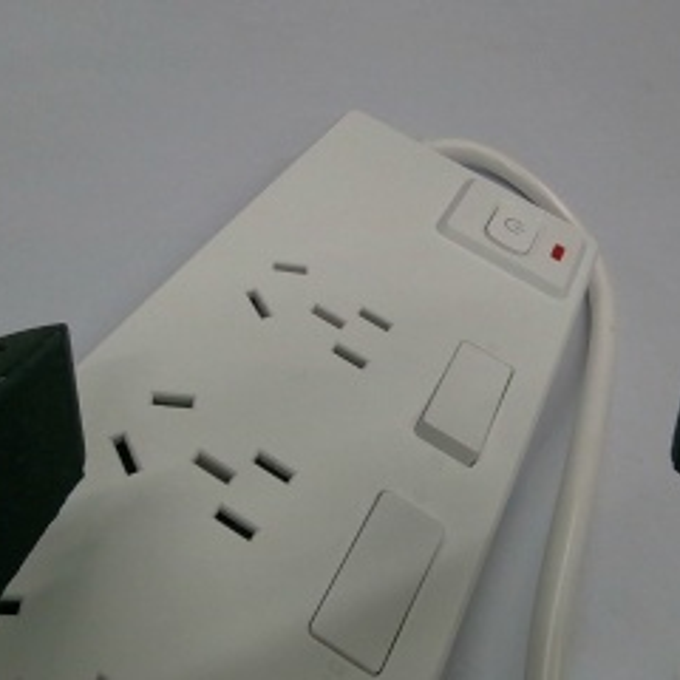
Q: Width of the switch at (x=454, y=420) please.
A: About 14 millimeters
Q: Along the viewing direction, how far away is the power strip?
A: About 128 millimeters
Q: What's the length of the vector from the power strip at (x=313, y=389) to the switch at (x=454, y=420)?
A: About 31 millimeters
